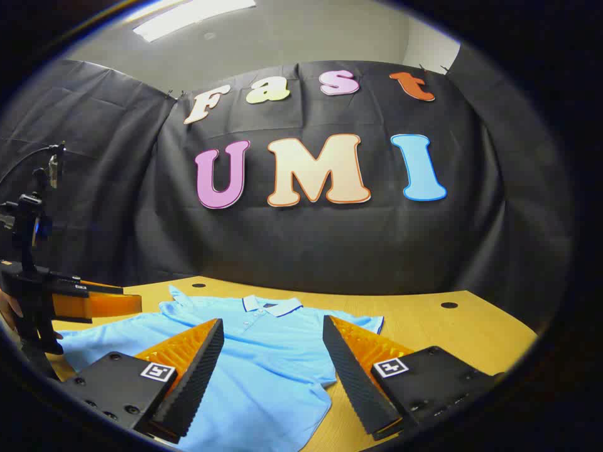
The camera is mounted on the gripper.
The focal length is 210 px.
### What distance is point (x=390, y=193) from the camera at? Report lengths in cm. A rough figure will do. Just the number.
64

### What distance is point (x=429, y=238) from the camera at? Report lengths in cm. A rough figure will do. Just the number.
60

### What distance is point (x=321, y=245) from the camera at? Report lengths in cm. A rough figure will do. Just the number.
68

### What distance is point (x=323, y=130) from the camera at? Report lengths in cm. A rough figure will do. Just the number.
72

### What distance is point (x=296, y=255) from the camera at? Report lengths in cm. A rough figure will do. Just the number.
69

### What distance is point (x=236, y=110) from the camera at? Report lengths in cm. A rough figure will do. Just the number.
81

